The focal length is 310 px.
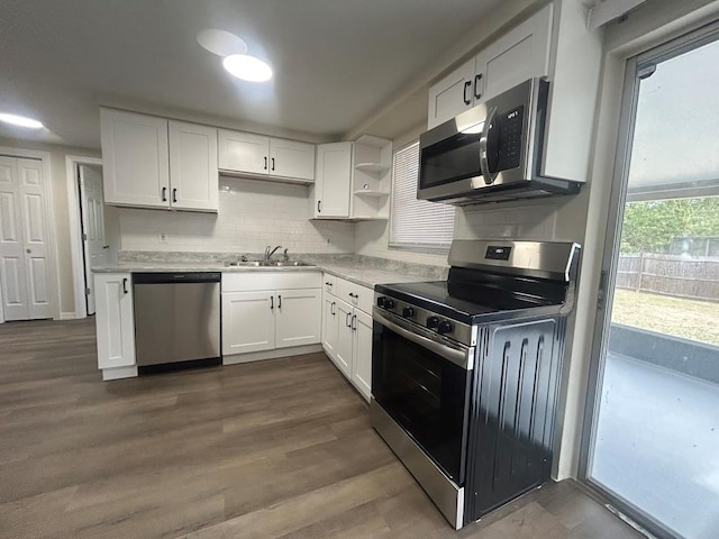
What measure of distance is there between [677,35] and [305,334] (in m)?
3.08

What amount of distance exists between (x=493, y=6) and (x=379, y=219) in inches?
79.9

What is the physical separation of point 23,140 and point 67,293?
1.95m

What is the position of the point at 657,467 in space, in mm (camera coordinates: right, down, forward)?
(1337, 889, 1399)

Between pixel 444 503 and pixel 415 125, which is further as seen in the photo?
pixel 415 125

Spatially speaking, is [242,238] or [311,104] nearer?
[311,104]

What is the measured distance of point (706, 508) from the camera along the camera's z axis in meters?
1.24

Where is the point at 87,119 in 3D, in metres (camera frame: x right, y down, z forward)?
(-2.68, -1.48, 3.08)

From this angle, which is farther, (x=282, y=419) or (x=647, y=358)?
(x=282, y=419)

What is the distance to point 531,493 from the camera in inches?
59.2

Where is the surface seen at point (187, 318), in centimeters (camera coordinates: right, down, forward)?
(-150, 43, 272)

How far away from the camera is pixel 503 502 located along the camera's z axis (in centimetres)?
142

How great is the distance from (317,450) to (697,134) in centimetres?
229

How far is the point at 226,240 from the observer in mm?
3408

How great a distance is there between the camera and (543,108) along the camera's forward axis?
1.30m

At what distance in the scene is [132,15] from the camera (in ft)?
5.33

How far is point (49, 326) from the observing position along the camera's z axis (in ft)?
12.8

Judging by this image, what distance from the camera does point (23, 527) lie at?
1.27 metres

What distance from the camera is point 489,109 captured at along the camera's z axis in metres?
1.43

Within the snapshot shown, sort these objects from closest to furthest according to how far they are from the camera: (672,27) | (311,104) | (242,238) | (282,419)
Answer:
(672,27)
(282,419)
(311,104)
(242,238)

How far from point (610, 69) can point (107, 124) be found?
3483mm

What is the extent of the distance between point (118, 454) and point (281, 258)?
224 cm

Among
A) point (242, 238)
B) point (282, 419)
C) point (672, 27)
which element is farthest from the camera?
point (242, 238)
